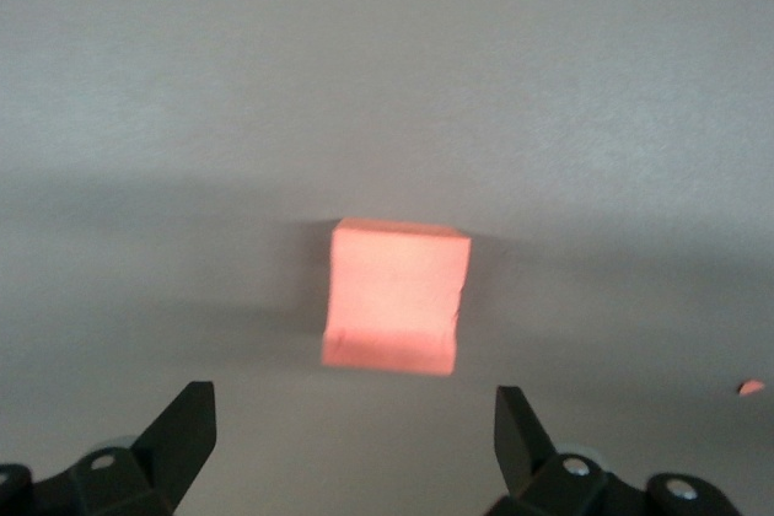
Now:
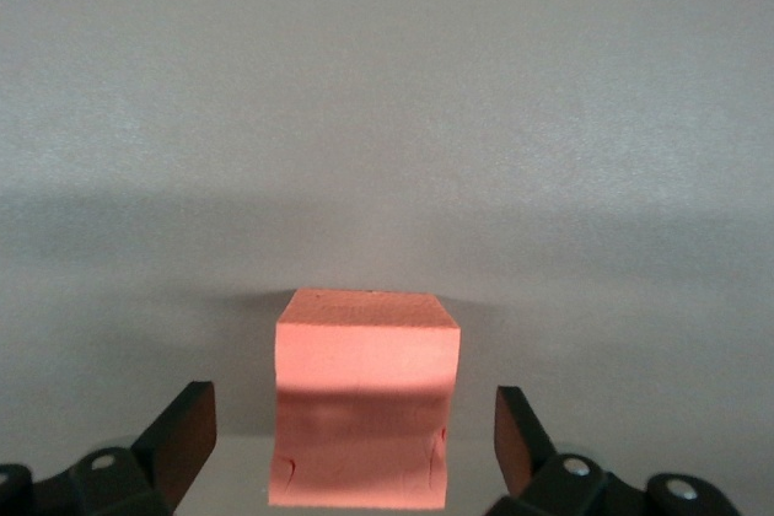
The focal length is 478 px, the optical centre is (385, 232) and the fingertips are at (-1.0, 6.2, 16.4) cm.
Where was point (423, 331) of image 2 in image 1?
[442, 240]
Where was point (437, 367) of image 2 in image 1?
[453, 267]
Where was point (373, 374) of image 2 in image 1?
[404, 271]
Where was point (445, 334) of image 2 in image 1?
[459, 243]
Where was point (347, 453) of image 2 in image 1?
[381, 329]
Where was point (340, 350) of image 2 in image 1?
[379, 252]
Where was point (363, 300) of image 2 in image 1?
[395, 225]
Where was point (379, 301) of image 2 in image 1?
[408, 226]
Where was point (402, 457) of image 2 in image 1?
[423, 334]
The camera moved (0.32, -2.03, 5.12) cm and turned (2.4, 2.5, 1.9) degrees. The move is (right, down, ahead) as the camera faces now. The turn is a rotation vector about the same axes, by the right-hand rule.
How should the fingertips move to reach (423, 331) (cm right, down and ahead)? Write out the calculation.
Same point in image 1: (442, 240)
Lens distortion: small
With the camera's turn undone = (442, 240) rotated by (-2.4, -2.5, -1.9) degrees = (422, 258)
Parallax in y = 258 - 331 = -73 px
Pixels from centre = 258 - 232 = 26 px
Depth = (focal length * move down - pixels from centre * move ahead) / parallax = (478 * (-2.03) - 26 * 5.12) / (-73) = (-970.34 - 133.12) / (-73) = -1103.46 / (-73) = 15.1 cm
Right of the camera = (x - centre x) * depth / focal length = (423 - 385) * 15.1 / 478 = 1.2 cm
Down from the camera = (y - centre y) * depth / focal length = (331 - 232) * 15.1 / 478 = 3.1 cm
Offset = (right, down, depth) - fingertips = (1.2, 3.1, 15.1) - (-1.0, 6.2, 16.4) = (2.2, -3.1, -1.3) cm
Is that point where the fingertips would close? no
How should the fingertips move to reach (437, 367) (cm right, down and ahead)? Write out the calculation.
Same point in image 1: (453, 267)
Lens distortion: small
With the camera's turn undone = (453, 267) rotated by (-2.4, -2.5, -1.9) degrees = (434, 285)
Parallax in y = 285 - 367 = -82 px
Pixels from centre = 285 - 232 = 53 px
Depth = (focal length * move down - pixels from centre * move ahead) / parallax = (478 * (-2.03) - 53 * 5.12) / (-82) = (-970.34 - 271.36) / (-82) = -1241.7 / (-82) = 15.1 cm
Right of the camera = (x - centre x) * depth / focal length = (437 - 385) * 15.1 / 478 = 1.6 cm
Down from the camera = (y - centre y) * depth / focal length = (367 - 232) * 15.1 / 478 = 4.3 cm
Offset = (right, down, depth) - fingertips = (1.6, 4.3, 15.1) - (-1.0, 6.2, 16.4) = (2.6, -1.9, -1.3) cm
Is that point where the fingertips would close? no
